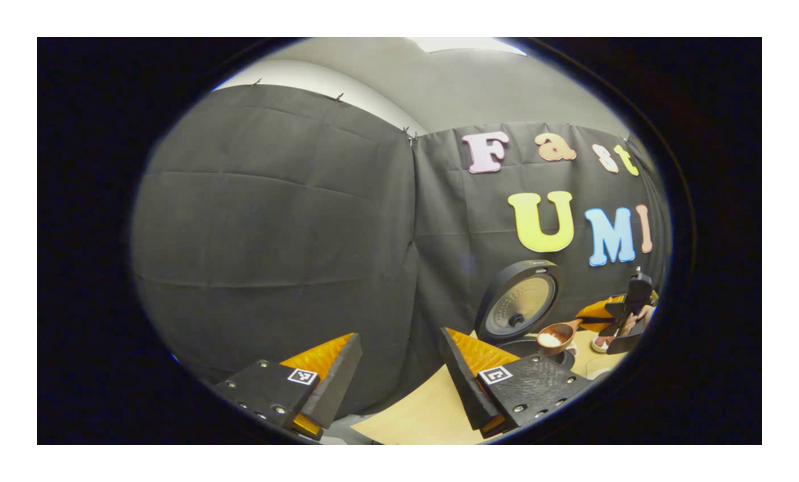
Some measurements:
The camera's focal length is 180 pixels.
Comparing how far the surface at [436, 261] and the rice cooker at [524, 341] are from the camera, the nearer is the rice cooker at [524, 341].
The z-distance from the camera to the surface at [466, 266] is 35 inches.
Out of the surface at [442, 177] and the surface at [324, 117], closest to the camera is the surface at [324, 117].
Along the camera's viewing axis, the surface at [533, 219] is 27 inches out.
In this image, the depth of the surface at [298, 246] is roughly 22 inches.
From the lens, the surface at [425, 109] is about 92 inches away.
